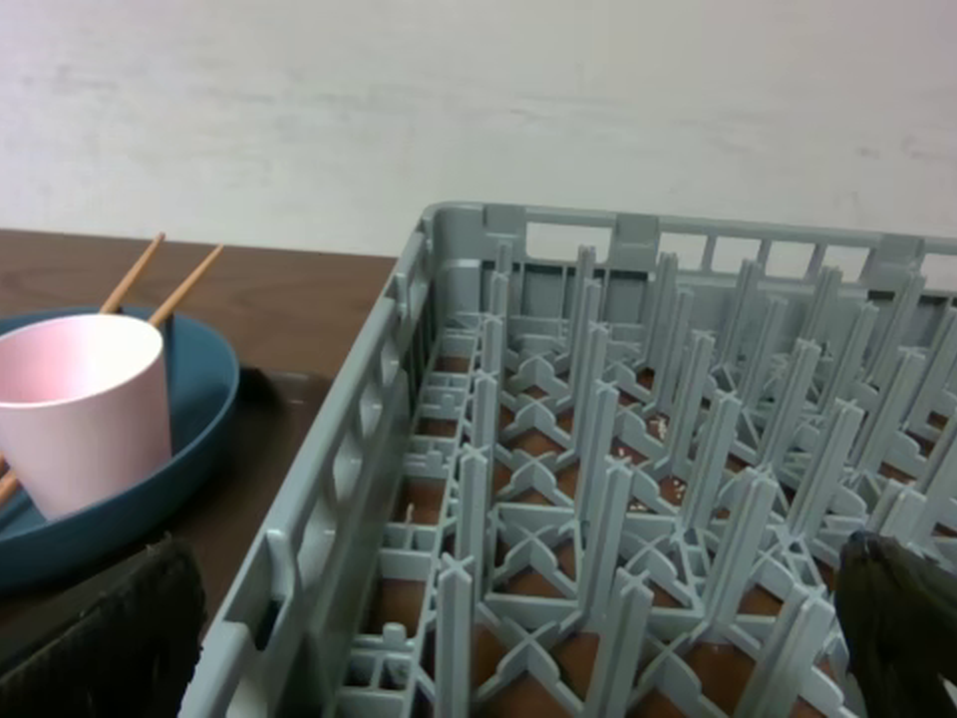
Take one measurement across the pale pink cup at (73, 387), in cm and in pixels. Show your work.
Real size ≈ 8.8 cm
Endpoints: (41, 323), (124, 489)
Apparent size = √((124 − 41)² + (489 − 323)²) = 186 px
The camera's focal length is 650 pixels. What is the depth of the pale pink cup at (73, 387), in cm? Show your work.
Distance from the camera = focal length × real size ÷ apparent size = 650 × 8.8 ÷ 186 = 30.8 cm
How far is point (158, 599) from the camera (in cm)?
8.8
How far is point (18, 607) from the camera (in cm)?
26.9
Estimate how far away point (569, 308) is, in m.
0.482
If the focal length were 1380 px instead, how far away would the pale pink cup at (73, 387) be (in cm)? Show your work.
Distance from the camera = focal length × real size ÷ apparent size = 1380 × 8.8 ÷ 186 = 65.3 cm
